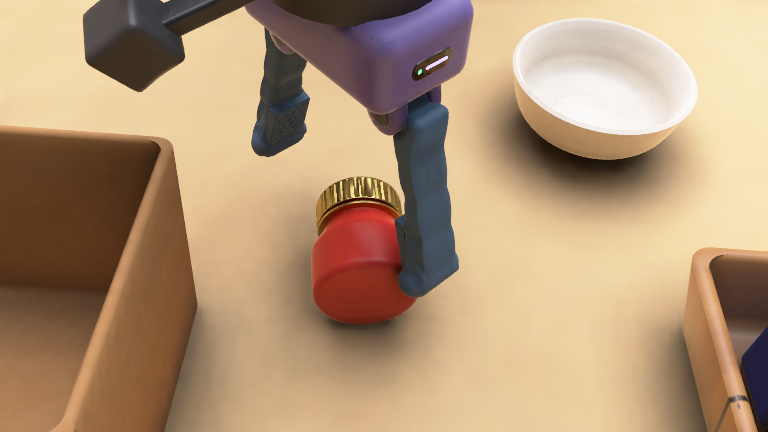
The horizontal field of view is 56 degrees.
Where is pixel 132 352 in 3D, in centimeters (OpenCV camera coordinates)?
(-9.0, 4.9, 25.8)

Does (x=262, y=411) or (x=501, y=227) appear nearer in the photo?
(x=262, y=411)

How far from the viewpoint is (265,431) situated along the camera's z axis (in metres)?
0.325

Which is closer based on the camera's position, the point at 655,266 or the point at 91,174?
the point at 91,174

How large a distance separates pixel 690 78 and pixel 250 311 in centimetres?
29.1

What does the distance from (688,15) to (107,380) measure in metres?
0.503

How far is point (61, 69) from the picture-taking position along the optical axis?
0.480 metres

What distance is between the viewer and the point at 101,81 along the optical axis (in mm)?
474

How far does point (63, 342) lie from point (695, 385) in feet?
0.998

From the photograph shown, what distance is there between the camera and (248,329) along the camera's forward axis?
0.358 m

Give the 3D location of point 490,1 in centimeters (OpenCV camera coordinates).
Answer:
(8.2, -16.5, 55.7)

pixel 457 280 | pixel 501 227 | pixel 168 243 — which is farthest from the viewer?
pixel 501 227

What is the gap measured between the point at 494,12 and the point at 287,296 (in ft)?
0.967

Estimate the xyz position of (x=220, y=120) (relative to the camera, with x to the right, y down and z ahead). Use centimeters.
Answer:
(-10.3, -6.0, 45.5)

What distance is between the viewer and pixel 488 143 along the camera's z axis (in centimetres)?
45.4

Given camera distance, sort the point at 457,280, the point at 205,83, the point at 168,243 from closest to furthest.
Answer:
1. the point at 168,243
2. the point at 457,280
3. the point at 205,83

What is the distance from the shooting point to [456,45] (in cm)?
25.8

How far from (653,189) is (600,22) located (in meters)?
0.116

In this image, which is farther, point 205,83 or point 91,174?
point 205,83

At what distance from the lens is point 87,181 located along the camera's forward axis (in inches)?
11.92

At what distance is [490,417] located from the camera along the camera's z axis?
0.334 m

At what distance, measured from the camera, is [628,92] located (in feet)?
1.547

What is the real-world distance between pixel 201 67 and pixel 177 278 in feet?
0.720
